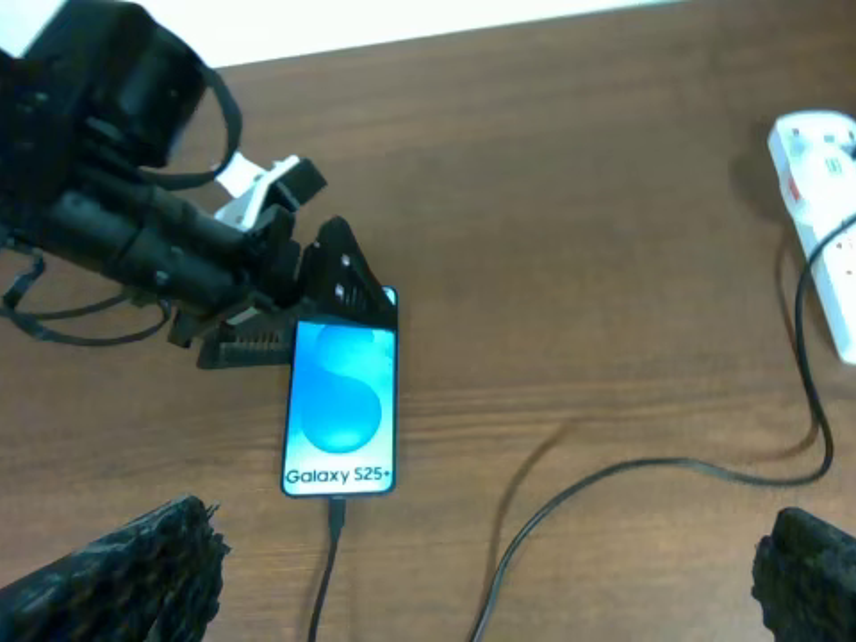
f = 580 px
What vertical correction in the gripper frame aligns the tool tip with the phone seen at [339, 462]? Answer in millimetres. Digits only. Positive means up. -181
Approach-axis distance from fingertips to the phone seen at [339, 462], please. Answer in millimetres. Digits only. 246
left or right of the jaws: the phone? left
